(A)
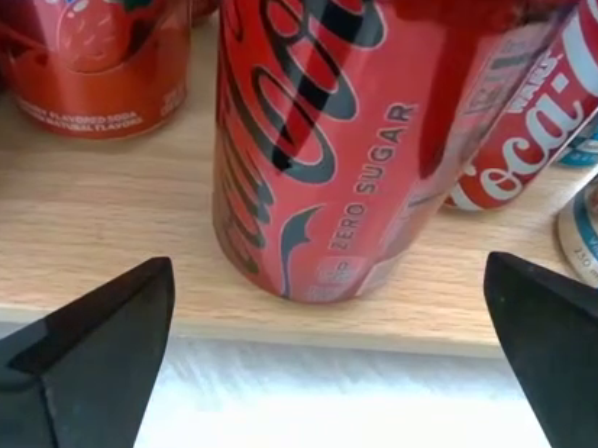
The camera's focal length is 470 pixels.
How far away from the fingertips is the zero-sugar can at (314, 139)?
About 3.5 cm straight-line.
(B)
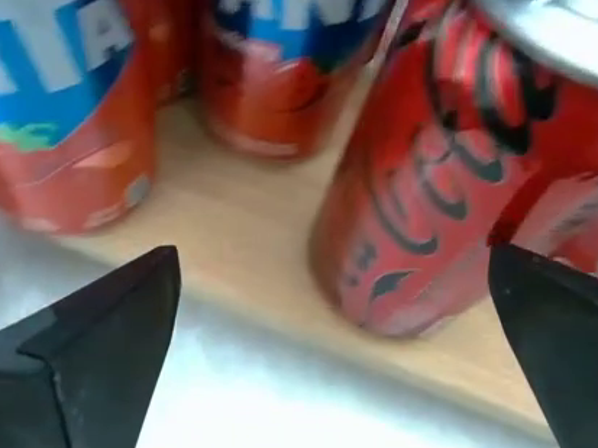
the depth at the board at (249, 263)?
Somewhere near 18.7 cm.
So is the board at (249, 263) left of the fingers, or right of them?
Hmm, left.
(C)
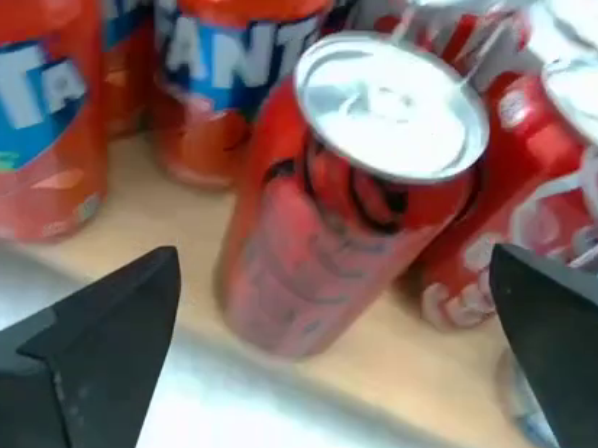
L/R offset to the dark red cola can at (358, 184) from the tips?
0.8 cm to the right or so.
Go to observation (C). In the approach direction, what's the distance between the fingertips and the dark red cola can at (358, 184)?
Around 2.0 cm forward.
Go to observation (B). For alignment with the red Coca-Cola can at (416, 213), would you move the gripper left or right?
Pretty sure it's right.
